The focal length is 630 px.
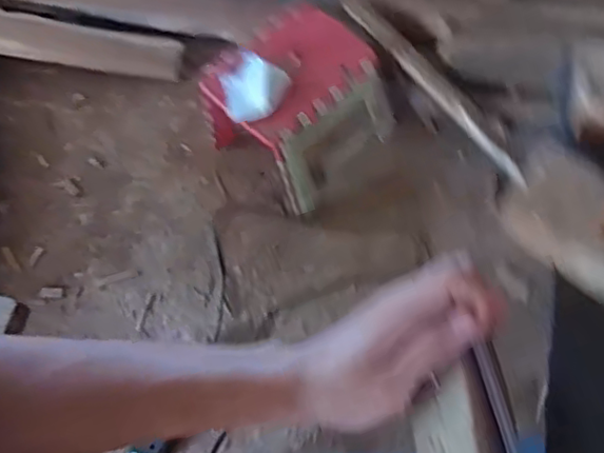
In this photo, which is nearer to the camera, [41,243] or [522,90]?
[522,90]

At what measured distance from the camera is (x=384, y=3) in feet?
4.02

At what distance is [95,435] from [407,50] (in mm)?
1002

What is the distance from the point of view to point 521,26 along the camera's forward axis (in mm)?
1140

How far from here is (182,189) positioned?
4.239 feet

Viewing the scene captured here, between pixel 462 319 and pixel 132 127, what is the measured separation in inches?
44.60

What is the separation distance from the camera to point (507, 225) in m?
0.38

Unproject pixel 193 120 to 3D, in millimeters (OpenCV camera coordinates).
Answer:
(-197, -204, 1326)

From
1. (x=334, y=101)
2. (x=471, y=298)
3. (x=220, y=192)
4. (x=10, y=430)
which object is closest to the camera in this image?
(x=471, y=298)

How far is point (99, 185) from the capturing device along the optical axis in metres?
1.34

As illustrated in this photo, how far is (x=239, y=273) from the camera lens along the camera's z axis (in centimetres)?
119.1

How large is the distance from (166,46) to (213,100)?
33.6cm

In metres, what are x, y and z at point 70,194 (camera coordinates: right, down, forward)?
(-0.428, -0.057, 1.347)

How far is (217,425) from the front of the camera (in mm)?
396

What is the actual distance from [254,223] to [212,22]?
514 millimetres

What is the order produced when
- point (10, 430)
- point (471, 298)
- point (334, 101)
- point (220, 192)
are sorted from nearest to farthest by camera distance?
point (471, 298) < point (10, 430) < point (334, 101) < point (220, 192)

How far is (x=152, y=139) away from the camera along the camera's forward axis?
1.34 m

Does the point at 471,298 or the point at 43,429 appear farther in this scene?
the point at 43,429

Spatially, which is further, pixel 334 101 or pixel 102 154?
pixel 102 154

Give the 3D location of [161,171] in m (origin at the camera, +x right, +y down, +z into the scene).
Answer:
(-0.257, -0.103, 1.322)

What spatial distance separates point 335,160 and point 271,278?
0.25m

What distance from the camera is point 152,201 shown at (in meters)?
1.30

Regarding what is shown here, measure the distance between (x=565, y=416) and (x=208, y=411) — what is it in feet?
0.70
